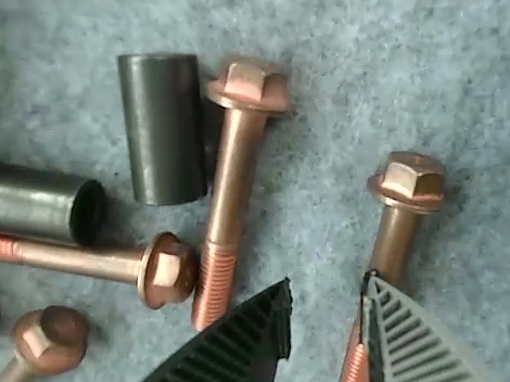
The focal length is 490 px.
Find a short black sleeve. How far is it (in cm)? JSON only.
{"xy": [162, 126], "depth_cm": 11.2}
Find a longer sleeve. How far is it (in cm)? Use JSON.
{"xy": [29, 200], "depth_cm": 12.3}
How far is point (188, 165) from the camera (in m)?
0.116
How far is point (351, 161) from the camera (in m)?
0.126
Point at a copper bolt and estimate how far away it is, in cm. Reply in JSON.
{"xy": [399, 231], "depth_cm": 12.1}
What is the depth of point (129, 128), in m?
0.114
